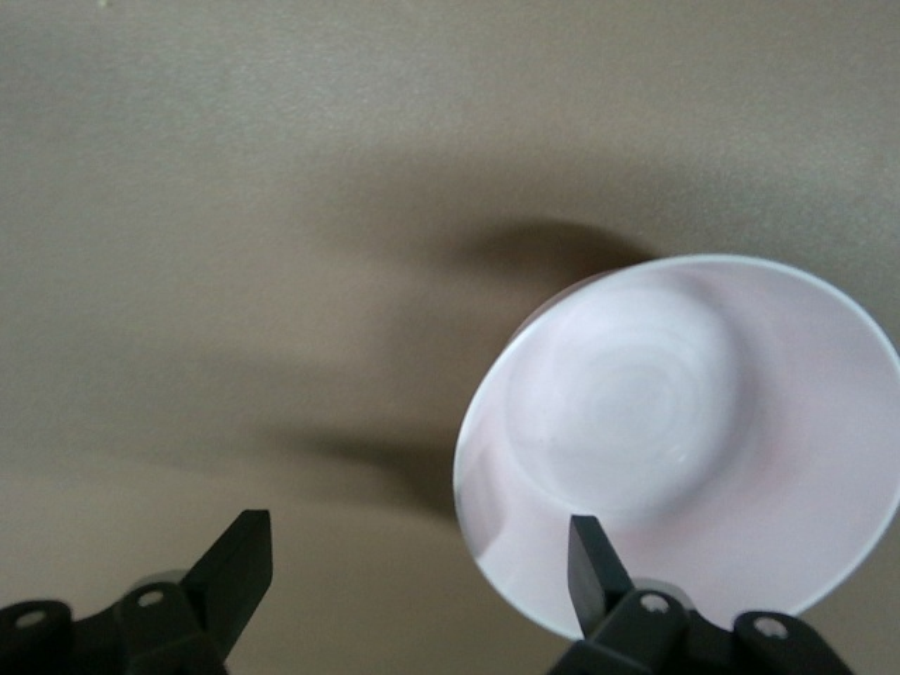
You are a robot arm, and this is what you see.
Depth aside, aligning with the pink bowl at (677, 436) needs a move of 8.6 cm right and 2.9 cm up.
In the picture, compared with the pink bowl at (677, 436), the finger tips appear lower.
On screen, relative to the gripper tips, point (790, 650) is lower.
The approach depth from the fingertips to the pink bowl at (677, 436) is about 2.3 cm.
